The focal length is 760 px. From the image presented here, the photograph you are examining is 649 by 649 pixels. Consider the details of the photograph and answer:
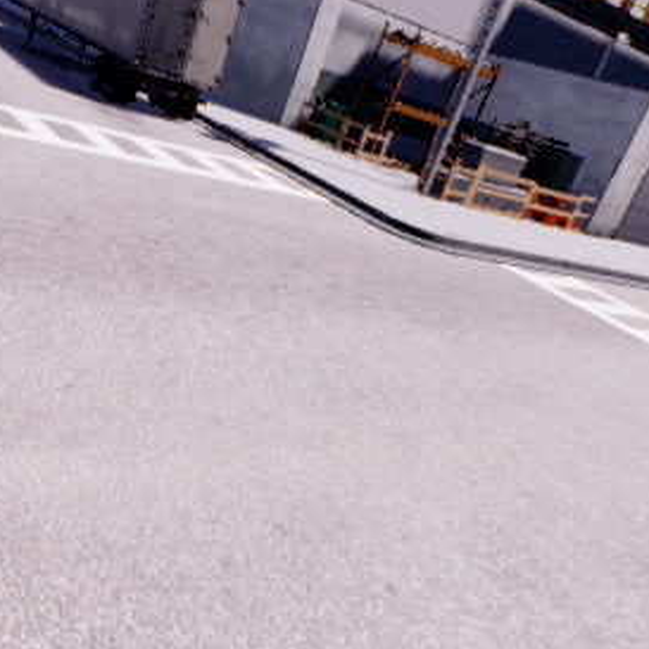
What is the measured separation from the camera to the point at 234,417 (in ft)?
20.7

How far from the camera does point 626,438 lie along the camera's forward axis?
9.57 meters

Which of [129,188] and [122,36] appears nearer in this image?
[129,188]

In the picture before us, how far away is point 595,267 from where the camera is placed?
21.1m

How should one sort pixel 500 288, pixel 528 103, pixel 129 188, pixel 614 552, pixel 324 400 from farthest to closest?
pixel 528 103 → pixel 500 288 → pixel 129 188 → pixel 324 400 → pixel 614 552

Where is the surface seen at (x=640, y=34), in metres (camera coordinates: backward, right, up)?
(-35.16, 13.19, 12.42)

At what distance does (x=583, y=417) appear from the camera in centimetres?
973

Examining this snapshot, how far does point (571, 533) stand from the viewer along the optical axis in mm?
6682

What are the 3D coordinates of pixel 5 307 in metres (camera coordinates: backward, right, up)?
(-6.57, -2.92, 0.15)

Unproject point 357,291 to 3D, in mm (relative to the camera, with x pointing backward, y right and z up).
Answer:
(-11484, 416, 491)

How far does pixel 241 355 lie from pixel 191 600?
3673 millimetres

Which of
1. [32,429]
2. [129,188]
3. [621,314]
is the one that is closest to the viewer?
[32,429]

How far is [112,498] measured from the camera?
4.67 metres

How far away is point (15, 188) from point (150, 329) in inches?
167

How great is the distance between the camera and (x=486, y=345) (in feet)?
36.7

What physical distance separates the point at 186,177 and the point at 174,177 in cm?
44

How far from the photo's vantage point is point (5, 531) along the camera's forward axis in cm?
401

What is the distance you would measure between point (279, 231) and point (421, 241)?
15.0ft

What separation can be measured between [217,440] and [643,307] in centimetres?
1566

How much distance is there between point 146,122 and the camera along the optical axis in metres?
20.0

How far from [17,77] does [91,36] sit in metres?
3.93

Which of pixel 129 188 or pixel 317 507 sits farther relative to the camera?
pixel 129 188
